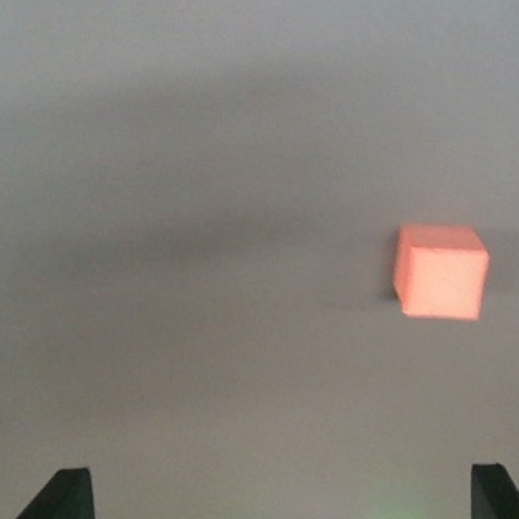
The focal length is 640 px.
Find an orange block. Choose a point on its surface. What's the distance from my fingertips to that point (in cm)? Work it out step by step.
Where the fingertips would meet: pixel (283, 475), depth ≈ 16.4 cm
Orange block: pixel (441, 259), depth ≈ 52.0 cm
Ahead = object depth − fingertip depth = 52.0 − 16.4 = 35.6 cm
Right of the fingertips ≈ 10.5 cm
Down from the fingertips ≈ -4.5 cm
Distance = √(ahead² + right² + down²) = √(35.6² + 10.5² + (-4.5)²) = 37.4 cm
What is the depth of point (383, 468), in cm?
66.3
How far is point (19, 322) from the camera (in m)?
0.60
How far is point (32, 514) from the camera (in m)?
0.13
